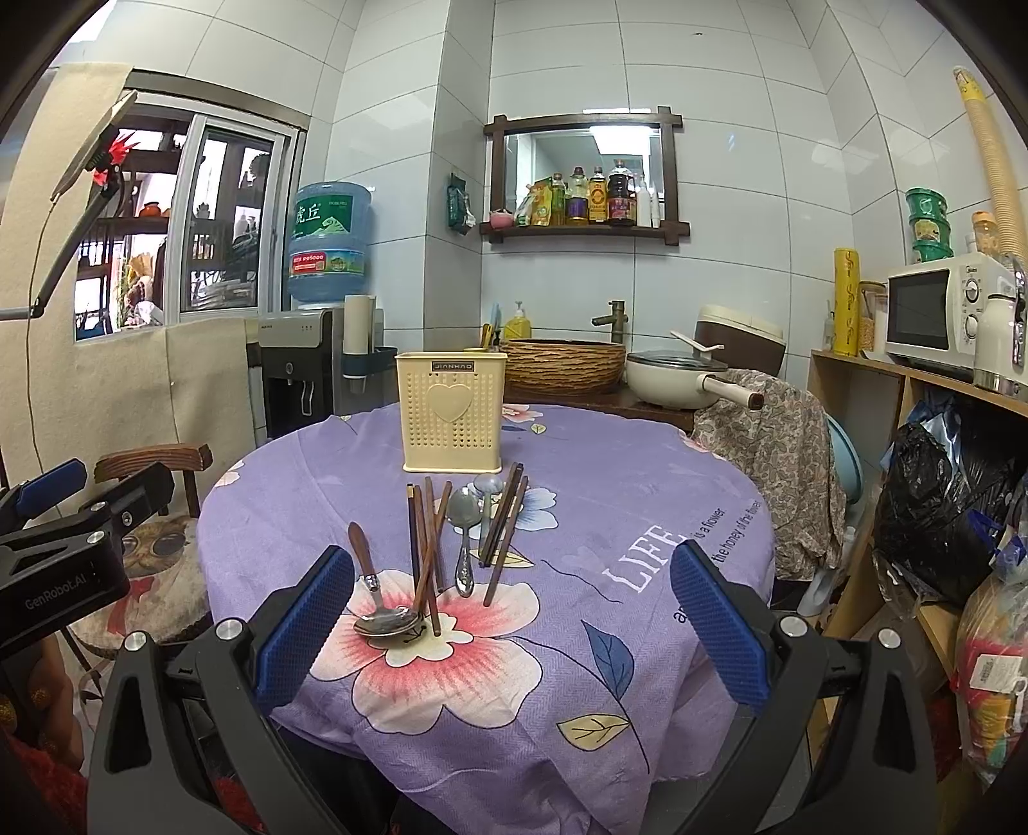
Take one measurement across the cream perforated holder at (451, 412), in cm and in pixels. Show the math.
Actual size ≈ 13.1 cm
Opposite edges: (401, 412), (501, 412)
Size in the image = 501 − 401 = 100 px
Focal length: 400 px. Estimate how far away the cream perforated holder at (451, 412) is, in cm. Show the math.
Distance = focal length × actual size ÷ size in the image = 400 × 13.1 ÷ 100 = 52.4 cm
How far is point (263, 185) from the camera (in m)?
0.982
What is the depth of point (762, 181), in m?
1.009
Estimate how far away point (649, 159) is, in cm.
114.6
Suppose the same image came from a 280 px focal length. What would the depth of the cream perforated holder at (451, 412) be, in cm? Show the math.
Distance = focal length × actual size ÷ size in the image = 280 × 13.1 ÷ 100 = 36.7 cm
